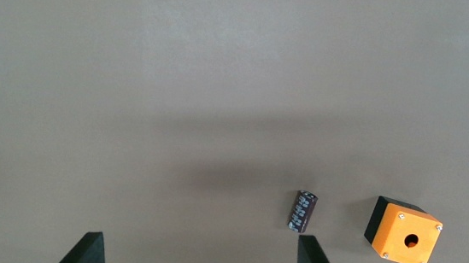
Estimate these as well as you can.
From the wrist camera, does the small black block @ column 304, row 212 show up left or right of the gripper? right
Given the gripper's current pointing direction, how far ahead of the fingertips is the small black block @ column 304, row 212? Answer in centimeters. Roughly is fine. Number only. 34
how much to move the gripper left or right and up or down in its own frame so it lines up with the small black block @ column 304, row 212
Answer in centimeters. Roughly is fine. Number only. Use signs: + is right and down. [14, 12]
